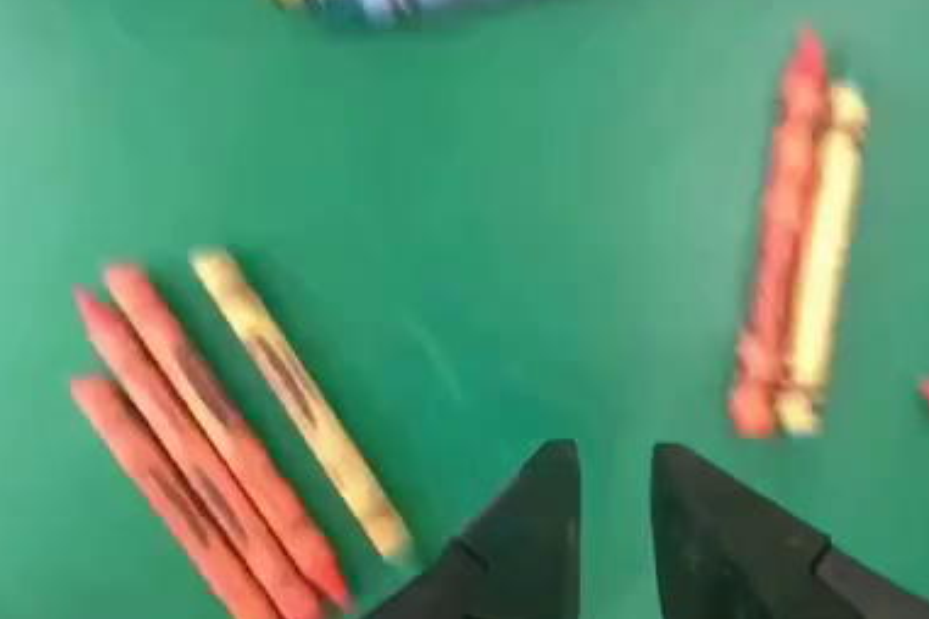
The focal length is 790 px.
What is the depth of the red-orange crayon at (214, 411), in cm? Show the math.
Physical span ≈ 9.5 cm
Opposite edges: (115, 266), (350, 608)
Span in the image = sqrt((350 - 115)^2 + (608 - 266)^2) = 415 px
Depth = focal length * physical span / span in the image = 790 * 9.5 / 415 = 18.1 cm
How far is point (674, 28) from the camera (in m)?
0.185
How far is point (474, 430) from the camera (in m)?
0.186
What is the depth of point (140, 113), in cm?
18.4
